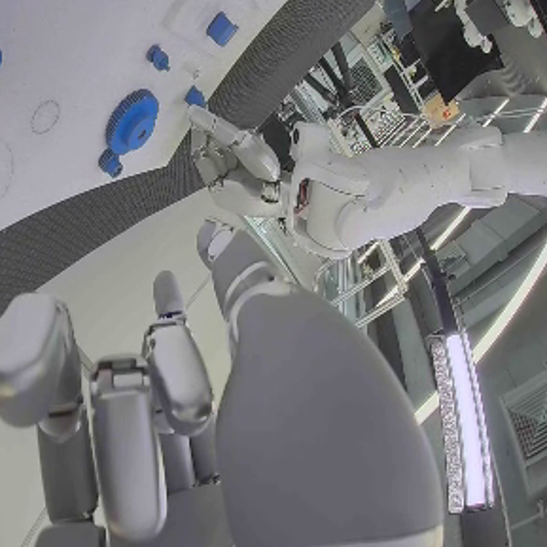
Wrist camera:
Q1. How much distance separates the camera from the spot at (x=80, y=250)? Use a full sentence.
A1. Seen from the camera, the spot at (x=80, y=250) lies at a depth of 33.8 centimetres.

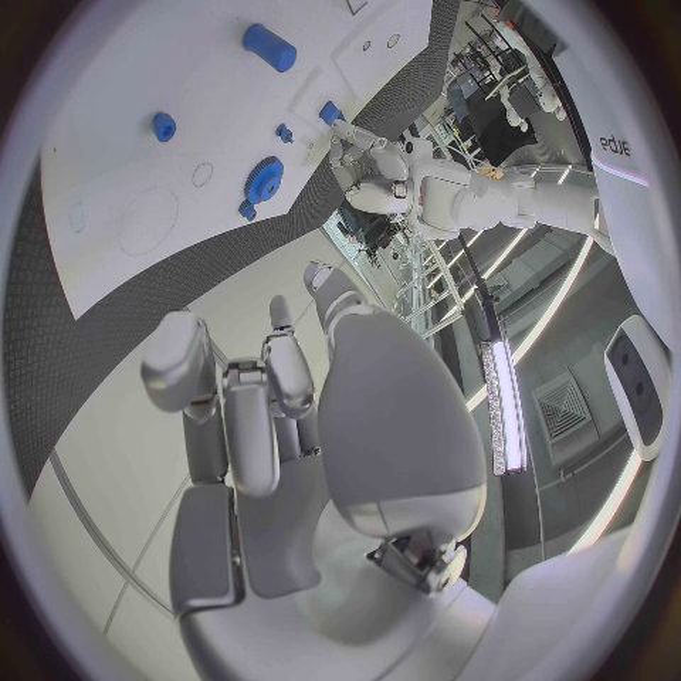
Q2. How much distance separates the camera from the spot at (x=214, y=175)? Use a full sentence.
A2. Seen from the camera, the spot at (x=214, y=175) lies at a depth of 15.3 centimetres.

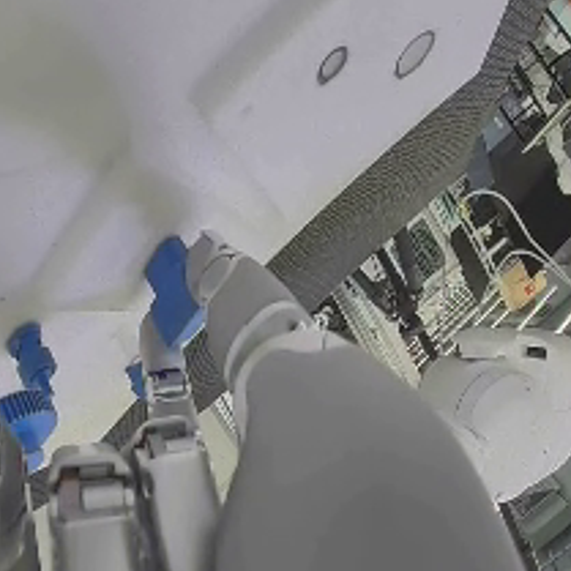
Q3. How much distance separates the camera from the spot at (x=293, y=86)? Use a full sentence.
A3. Seen from the camera, the spot at (x=293, y=86) lies at a depth of 11.8 centimetres.

